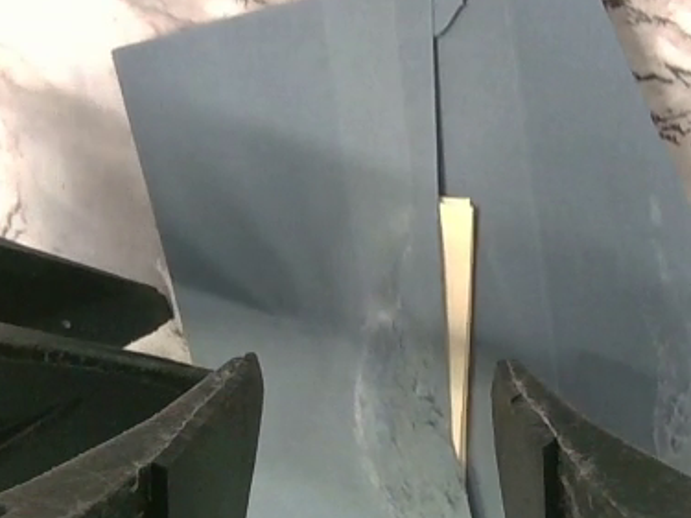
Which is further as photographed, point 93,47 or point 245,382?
point 93,47

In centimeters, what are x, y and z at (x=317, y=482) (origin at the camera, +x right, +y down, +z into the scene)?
(-0.8, 6.5, 20.9)

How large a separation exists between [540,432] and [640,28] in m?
0.086

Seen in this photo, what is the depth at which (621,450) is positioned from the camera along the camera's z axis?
0.301 ft

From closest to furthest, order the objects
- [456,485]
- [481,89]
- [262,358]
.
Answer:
1. [481,89]
2. [456,485]
3. [262,358]

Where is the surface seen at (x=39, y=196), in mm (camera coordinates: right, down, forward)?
(-97, -20, 239)

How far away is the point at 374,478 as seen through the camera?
0.198 meters

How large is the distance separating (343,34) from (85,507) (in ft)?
0.407

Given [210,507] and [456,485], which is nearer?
[210,507]

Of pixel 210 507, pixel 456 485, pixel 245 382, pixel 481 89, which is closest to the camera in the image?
pixel 210 507

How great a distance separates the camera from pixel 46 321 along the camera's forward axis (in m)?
0.205

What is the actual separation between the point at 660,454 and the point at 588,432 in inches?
2.72

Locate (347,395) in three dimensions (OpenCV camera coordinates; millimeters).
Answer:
(1, 37, 195)

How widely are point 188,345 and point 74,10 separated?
0.330 ft

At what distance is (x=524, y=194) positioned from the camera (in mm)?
156

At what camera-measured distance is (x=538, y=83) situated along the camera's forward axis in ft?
0.487

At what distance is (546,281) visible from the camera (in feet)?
0.519

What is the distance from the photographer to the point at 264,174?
19.0 centimetres

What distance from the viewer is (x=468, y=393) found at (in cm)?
17.6

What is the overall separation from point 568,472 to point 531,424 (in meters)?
0.019

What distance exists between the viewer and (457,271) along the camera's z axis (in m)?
0.168

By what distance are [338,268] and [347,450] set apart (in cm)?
5.3
